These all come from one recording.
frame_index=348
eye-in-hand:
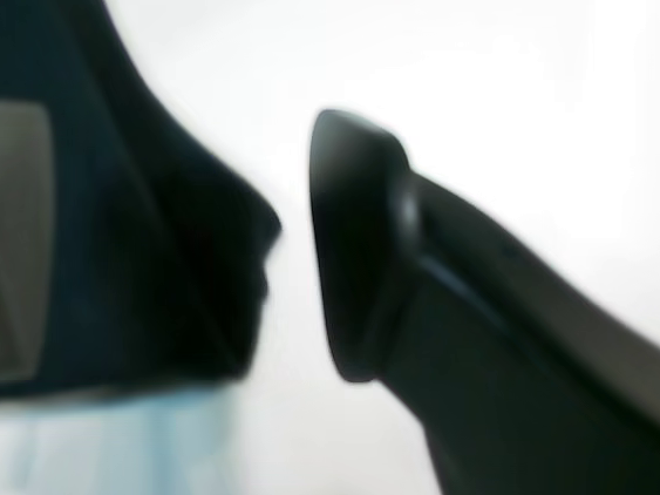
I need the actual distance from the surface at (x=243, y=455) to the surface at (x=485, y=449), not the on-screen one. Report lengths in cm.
8.3 cm
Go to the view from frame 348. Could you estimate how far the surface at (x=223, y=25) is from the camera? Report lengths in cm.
Roughly 15.8 cm.
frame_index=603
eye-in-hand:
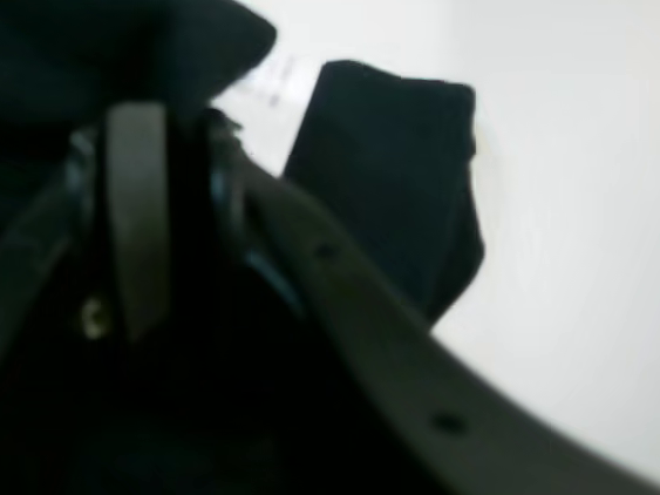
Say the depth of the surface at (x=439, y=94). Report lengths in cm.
I'd say 17.5 cm.
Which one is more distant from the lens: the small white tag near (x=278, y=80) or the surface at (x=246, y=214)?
Looks like the small white tag near (x=278, y=80).
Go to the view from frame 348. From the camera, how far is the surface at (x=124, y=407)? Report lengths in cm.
Roughly 14.3 cm from the viewpoint.
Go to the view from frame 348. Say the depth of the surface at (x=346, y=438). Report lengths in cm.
Looks like 15.5 cm.
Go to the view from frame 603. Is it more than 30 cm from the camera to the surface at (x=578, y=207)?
no
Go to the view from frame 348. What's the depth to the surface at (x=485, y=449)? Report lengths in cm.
About 7.8 cm.
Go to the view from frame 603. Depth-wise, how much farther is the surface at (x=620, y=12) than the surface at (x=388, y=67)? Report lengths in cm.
3.0 cm.
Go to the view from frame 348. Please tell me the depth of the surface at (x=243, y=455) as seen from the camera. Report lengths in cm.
The depth is 14.9 cm.
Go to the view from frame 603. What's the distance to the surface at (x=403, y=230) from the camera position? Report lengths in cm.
Its depth is about 15.5 cm.
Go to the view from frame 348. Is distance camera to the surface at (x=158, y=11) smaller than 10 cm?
no
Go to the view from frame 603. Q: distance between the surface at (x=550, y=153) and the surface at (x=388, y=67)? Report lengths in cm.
About 5.1 cm, straight-line.
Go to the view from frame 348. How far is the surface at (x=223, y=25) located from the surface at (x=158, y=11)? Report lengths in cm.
Looks like 1.7 cm.
